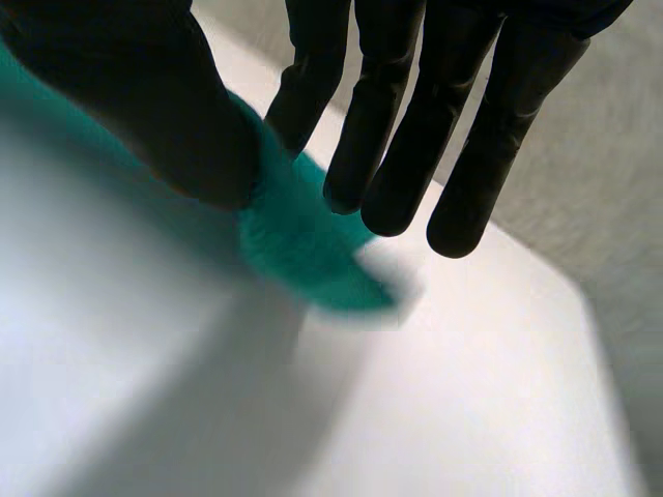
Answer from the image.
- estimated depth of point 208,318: 26.1 centimetres
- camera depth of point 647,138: 54.5 centimetres
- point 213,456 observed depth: 20.9 centimetres
